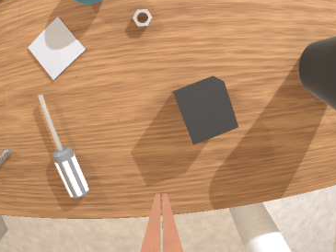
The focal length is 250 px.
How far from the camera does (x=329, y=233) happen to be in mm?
1440

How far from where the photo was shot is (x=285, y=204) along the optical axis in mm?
1318

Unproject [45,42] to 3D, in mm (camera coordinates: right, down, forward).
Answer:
(-124, -85, 218)

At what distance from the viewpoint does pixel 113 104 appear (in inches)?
9.59

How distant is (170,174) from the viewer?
0.885 ft

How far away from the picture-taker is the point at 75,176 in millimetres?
245

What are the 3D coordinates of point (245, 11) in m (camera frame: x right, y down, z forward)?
(0.079, -0.114, 0.219)

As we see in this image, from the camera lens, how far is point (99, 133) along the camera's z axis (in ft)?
0.829

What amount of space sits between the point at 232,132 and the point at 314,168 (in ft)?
0.434

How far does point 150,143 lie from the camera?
0.846 ft

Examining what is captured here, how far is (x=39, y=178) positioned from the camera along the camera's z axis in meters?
0.268

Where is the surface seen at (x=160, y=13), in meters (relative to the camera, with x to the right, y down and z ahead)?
(-0.006, -0.108, 0.218)

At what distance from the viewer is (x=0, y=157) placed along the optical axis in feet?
0.815
